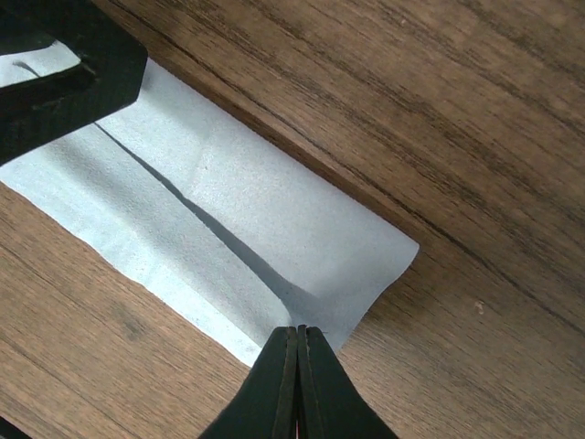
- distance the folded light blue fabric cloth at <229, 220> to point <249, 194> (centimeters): 1.1
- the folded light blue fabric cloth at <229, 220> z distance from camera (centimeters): 10.6
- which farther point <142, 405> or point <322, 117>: point <142, 405>
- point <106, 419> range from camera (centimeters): 14.5
